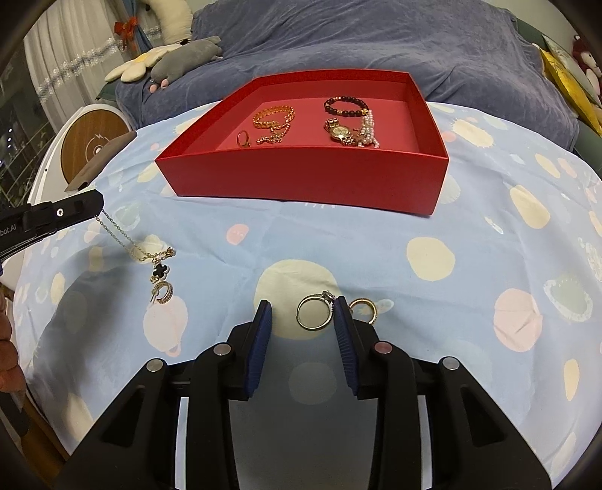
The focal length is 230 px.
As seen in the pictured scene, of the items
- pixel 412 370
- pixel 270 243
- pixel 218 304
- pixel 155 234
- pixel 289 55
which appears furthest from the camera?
pixel 289 55

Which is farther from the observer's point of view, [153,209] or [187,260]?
[153,209]

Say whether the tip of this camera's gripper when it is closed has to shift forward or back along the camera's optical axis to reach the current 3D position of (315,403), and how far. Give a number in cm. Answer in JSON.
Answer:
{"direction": "back", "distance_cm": 3.3}

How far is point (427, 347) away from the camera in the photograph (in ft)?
0.334

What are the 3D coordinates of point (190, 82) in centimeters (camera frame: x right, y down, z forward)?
(-47.8, -70.3, 74.0)

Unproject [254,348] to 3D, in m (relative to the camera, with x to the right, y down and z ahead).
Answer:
(-0.018, 0.041, 0.084)

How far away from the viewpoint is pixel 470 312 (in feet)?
0.349

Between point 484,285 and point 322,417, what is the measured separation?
125 mm

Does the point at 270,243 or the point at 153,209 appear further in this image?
the point at 153,209

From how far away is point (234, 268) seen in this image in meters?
0.150

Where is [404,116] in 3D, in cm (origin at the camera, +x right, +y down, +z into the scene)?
(13.0, -16.1, 23.9)

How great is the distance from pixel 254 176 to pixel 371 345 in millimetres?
138

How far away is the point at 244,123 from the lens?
290mm

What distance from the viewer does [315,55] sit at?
23.91 inches

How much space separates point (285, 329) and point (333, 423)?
0.058 metres

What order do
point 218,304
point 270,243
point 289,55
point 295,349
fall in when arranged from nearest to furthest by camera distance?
point 295,349, point 218,304, point 270,243, point 289,55

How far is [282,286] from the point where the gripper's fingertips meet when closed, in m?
0.019

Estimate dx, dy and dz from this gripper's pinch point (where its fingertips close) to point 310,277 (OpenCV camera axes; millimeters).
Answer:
(5, -17, 10)

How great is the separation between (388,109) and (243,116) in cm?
20.5

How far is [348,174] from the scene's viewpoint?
0.141 metres

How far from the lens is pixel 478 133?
0.215 metres

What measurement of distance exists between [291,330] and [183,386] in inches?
2.69

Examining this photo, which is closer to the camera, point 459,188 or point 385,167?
point 385,167

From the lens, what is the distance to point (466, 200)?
0.156 metres

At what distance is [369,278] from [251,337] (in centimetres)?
7.7

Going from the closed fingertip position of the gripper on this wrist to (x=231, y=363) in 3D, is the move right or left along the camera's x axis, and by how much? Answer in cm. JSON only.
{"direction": "left", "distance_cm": 2.6}

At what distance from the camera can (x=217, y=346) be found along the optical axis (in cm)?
7.9
